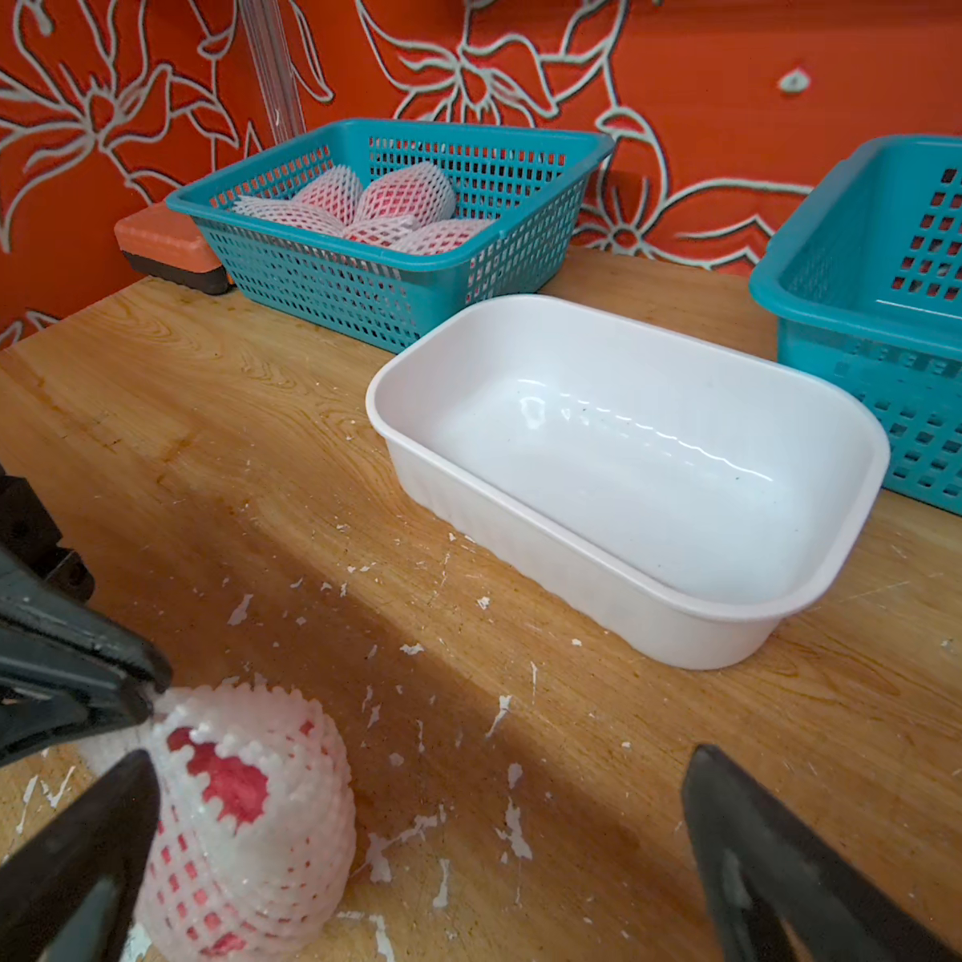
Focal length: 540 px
Can you see if the white tub @ (667, 472) is left of the fingertips? (yes/no)
No
How far forward is the white tub @ (667, 472), measured from the fingertips along where the gripper points? Tell me briefly.
24.1cm or so.
